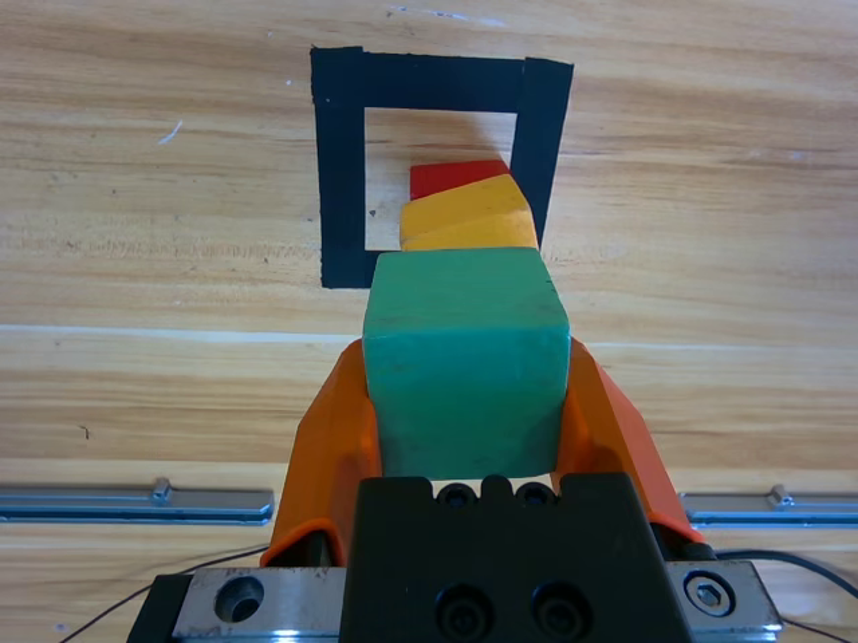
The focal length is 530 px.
grip width for the green cube at (469, 338) (m) ... 0.040
